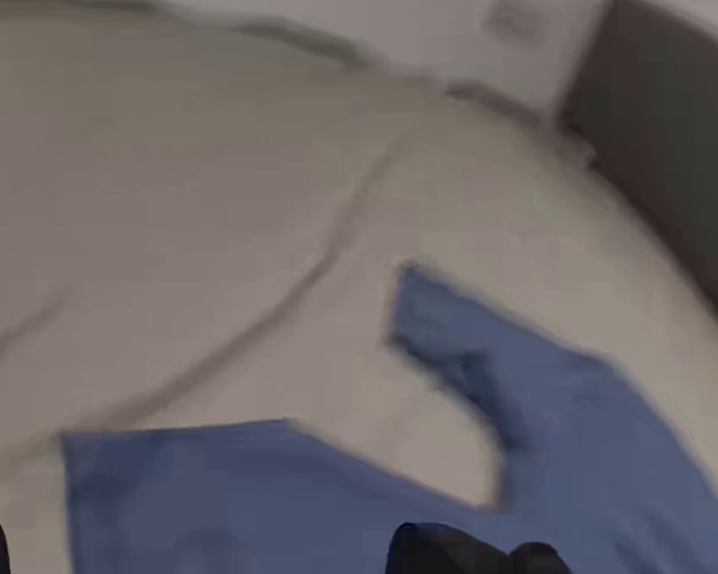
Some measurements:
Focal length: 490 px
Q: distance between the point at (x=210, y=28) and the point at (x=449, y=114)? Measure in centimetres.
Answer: They're about 52.5 centimetres apart.
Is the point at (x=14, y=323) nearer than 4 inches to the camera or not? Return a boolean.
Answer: false
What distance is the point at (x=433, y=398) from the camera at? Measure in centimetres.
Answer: 36.2 centimetres or so.
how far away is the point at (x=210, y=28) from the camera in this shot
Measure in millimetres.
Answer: I'd estimate 908 millimetres.
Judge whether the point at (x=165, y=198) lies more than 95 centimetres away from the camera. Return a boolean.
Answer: false
